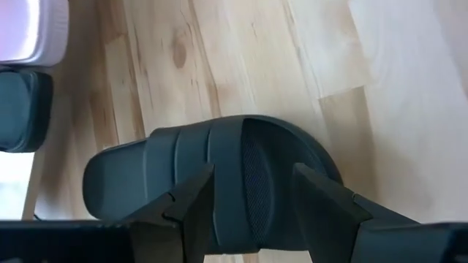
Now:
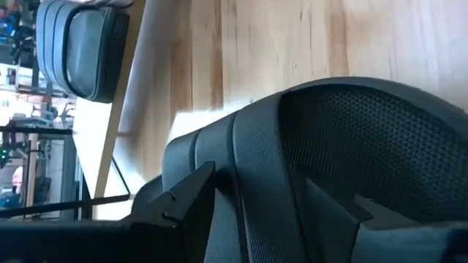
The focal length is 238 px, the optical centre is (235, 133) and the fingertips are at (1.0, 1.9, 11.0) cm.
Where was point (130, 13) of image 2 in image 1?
[51, 74]
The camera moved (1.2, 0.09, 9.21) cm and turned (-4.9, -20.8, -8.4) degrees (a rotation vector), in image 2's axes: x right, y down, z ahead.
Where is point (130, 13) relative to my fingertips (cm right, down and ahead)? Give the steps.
Same point in image 1: (51, 74)
Lens distortion: small
Without the rotation = (51, 74) rotated by (4.9, 20.8, 8.4) degrees = (169, 47)
Disparity in x = 169 − 130 = 39 px
Pixels from centre = 169 − 235 = -66 px
Depth = (focal length × move right − pixels from centre × move ahead) / disparity = (238 × 1.2 − (-66) × 9.21) / 39 = (285.6 − (-607.86)) / 39 = 893.46 / 39 = 22.9 cm
Right of the camera ≈ -10.2 cm
Down from the camera ≈ -11.7 cm
Offset = (right, down, depth) − fingertips = (-10.2, -11.7, 22.9) − (1.0, 1.9, 11.0) = (-11.2, -13.6, 11.9) cm
Would the fingertips close on that exact spot? no
